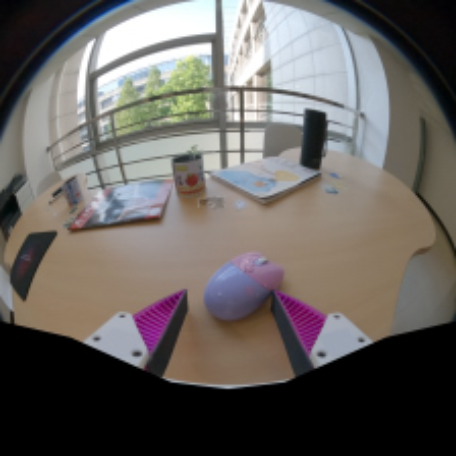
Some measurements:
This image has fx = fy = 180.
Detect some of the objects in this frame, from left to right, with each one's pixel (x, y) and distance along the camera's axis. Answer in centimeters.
- red magazine: [139, 200], 38.7 cm
- pen cup: [188, 172], 36.2 cm
- purple computer mouse: [237, 290], 16.3 cm
- white book: [267, 180], 43.6 cm
- gray chair: [279, 137], 117.3 cm
- black cylindrical speaker: [314, 123], 45.2 cm

